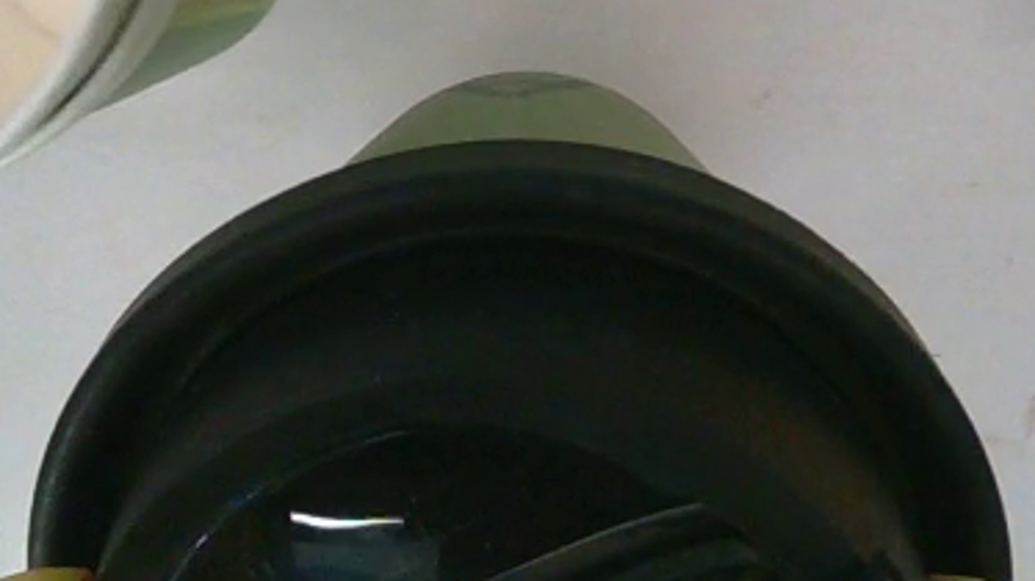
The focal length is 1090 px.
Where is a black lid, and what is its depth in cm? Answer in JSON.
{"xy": [513, 491], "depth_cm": 7.8}
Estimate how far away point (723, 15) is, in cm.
22.8
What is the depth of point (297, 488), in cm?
8.0
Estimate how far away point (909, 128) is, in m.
0.231
